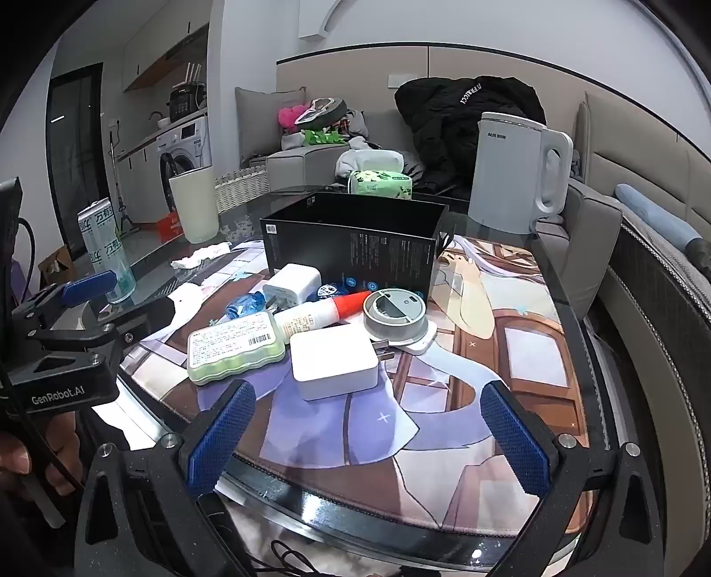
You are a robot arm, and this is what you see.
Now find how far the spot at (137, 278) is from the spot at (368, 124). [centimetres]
142.9 cm

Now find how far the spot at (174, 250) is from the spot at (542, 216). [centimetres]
68.4 cm

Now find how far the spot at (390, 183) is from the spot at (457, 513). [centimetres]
56.1 cm

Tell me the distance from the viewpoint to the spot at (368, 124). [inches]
50.8 in

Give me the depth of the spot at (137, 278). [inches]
12.8 in

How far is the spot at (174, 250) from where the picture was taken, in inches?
15.8 in

